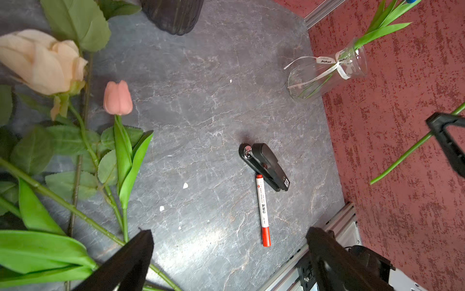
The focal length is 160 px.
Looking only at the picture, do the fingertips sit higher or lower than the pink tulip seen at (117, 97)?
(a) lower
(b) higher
(a) lower
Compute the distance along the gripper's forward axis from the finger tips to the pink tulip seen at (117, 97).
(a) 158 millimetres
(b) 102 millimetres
(a) 158 millimetres
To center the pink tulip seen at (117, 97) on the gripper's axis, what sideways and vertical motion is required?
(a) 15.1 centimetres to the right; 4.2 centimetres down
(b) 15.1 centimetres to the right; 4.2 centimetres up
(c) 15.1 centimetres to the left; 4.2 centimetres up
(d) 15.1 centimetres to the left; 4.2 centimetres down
(c) 15.1 centimetres to the left; 4.2 centimetres up
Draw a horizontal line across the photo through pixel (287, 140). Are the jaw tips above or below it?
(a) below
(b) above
(a) below
